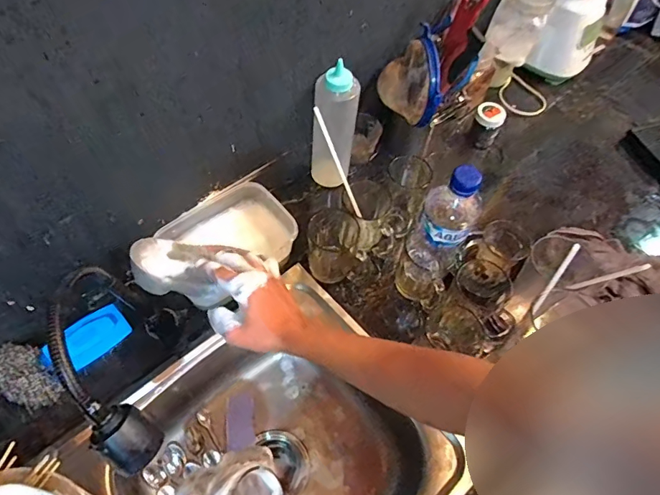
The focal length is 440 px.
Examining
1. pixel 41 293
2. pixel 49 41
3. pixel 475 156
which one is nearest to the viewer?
pixel 49 41

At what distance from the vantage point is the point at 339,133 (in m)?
0.738

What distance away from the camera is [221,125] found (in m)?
0.614

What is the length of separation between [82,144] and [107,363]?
0.317 m

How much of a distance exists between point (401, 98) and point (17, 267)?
58.9 centimetres

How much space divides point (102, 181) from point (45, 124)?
10.3cm

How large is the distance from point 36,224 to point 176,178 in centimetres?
18.4

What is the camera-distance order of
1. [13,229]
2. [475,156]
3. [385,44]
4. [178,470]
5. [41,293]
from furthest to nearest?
[475,156] > [385,44] > [178,470] > [41,293] > [13,229]

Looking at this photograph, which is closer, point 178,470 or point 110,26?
point 110,26

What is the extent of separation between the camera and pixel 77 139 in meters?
0.468

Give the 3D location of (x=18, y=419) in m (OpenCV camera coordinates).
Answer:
(-0.416, 0.229, 0.575)

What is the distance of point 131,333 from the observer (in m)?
0.634

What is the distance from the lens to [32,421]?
22.78 inches

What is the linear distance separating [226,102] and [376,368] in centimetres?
39.4

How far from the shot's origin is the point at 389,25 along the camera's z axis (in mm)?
748

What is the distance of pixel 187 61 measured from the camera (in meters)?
0.504

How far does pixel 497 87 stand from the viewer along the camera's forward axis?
3.324 feet

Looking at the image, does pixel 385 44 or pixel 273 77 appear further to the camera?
pixel 385 44

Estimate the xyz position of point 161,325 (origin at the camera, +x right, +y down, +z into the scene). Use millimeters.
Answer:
(-247, 114, 642)

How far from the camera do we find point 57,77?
16.29 inches

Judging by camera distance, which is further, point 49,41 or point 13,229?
point 13,229

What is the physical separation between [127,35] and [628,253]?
83.2 centimetres

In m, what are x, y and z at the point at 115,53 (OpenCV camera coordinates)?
(-0.215, -0.194, 0.441)
